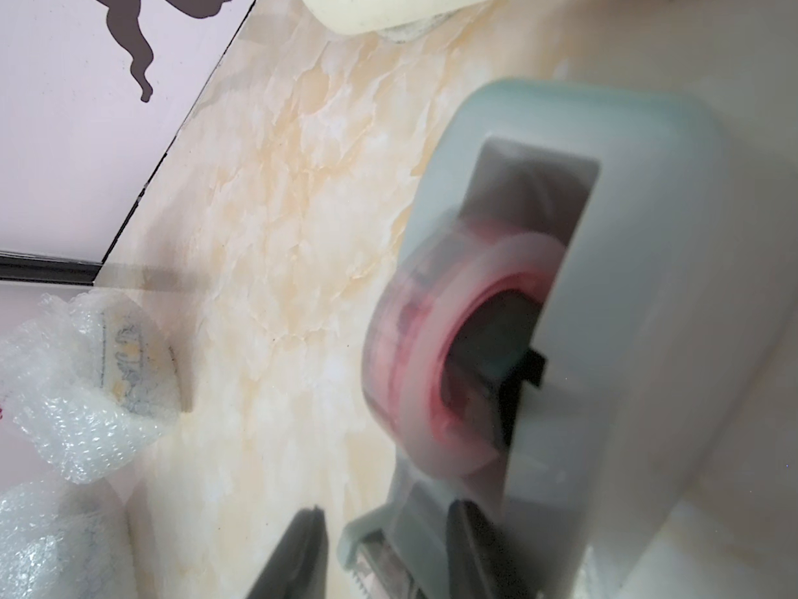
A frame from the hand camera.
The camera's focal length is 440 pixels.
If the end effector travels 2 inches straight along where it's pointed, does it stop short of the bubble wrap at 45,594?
Yes.

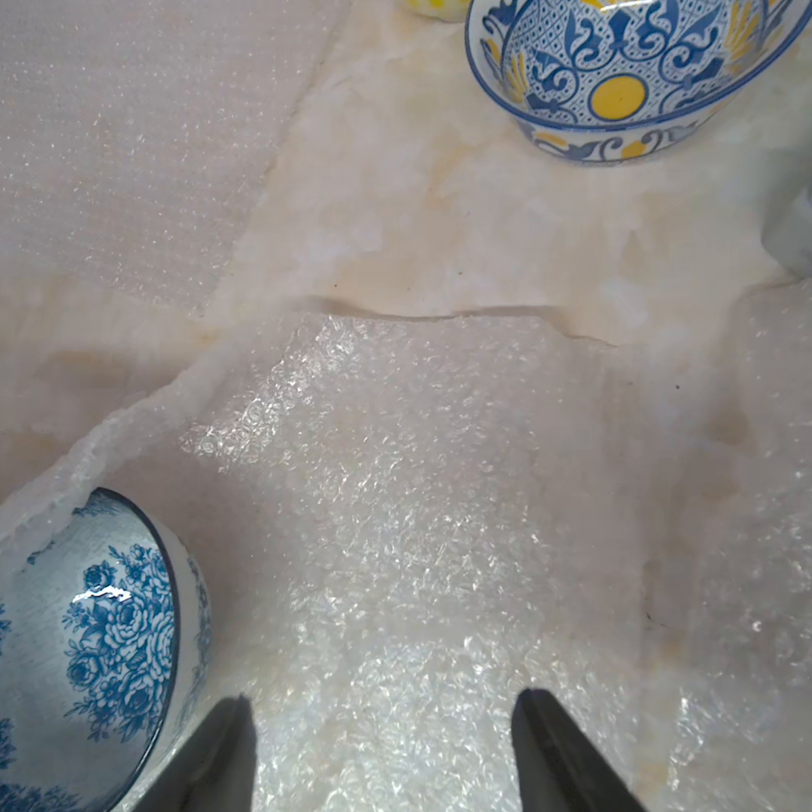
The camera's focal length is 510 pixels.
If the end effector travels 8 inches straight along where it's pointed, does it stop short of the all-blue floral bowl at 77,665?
No.

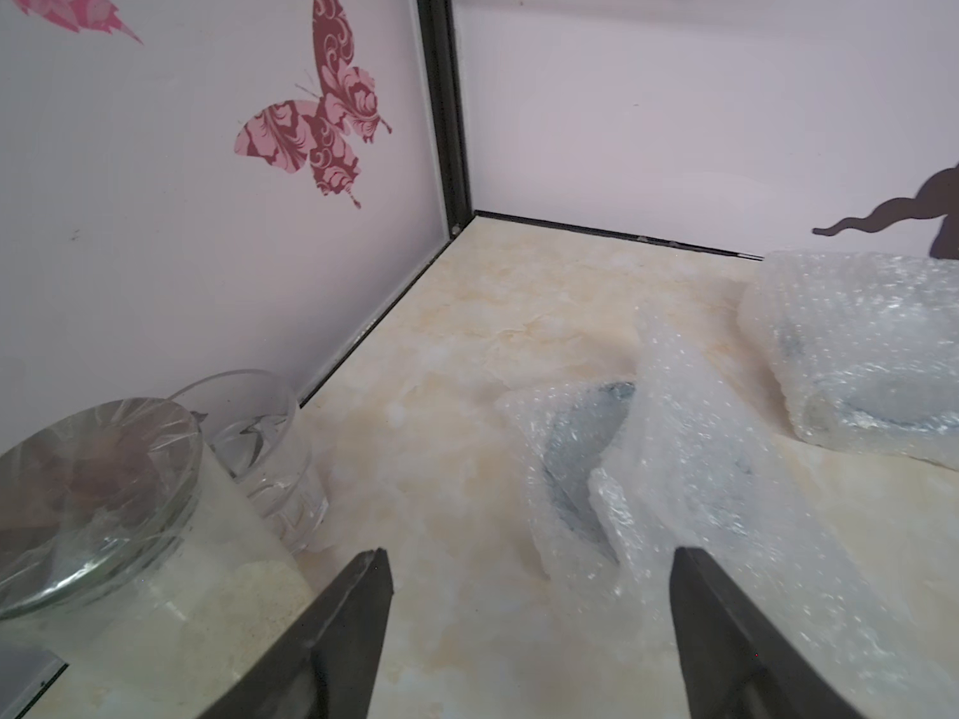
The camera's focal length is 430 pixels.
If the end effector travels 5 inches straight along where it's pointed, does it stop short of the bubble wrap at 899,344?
Yes.

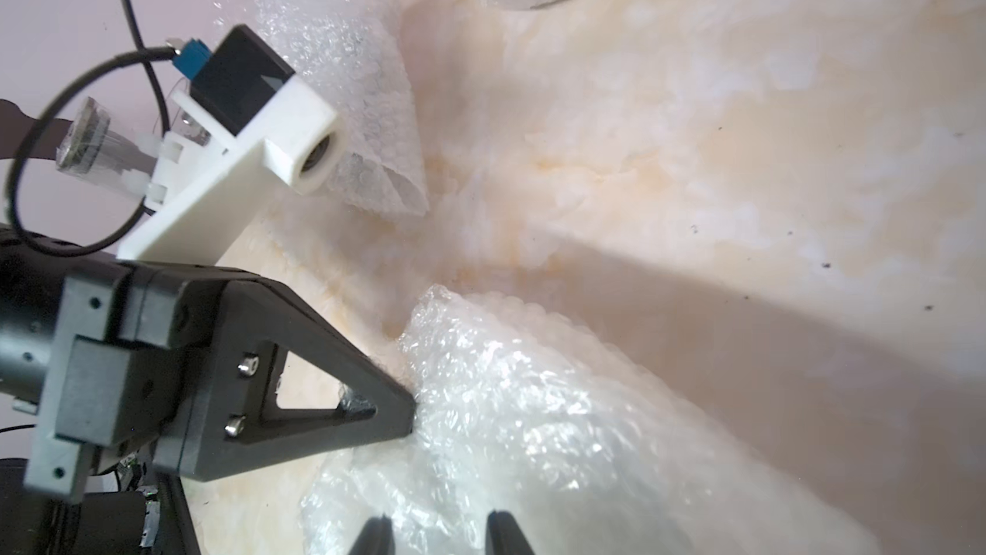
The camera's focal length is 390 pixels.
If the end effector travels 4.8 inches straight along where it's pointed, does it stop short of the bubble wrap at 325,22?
Yes.

